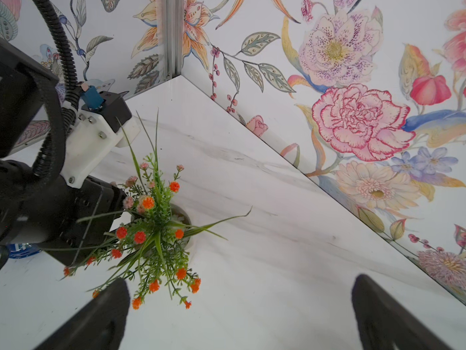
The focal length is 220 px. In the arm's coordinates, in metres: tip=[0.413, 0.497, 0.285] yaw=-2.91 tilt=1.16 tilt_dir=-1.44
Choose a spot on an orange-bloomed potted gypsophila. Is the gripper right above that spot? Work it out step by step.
Orange-bloomed potted gypsophila: pixel (152, 239)
Where the gripper would land: (193, 340)
Error right in the image ≈ -0.058 m
Error up in the image ≈ 0.063 m
Image right, in the arm's axes = (cos(yaw), sin(yaw)) = (cos(-2.91), sin(-2.91)) = (-0.973, -0.230)
Image up, in the arm's axes = (-sin(yaw), cos(yaw)) = (0.230, -0.973)
Move = error right × image right + error up × image up = -0.058 × (-0.973, -0.230) + 0.063 × (0.230, -0.973) = (0.071, -0.048) m
Goal = tip + move = (0.413, 0.497) + (0.071, -0.048) = (0.484, 0.449) m
Length of the move = √(0.071² + (-0.048)²) = 0.086 m
Lined up (within 0.02 m)? 0.086 ≥ 0.02, so no
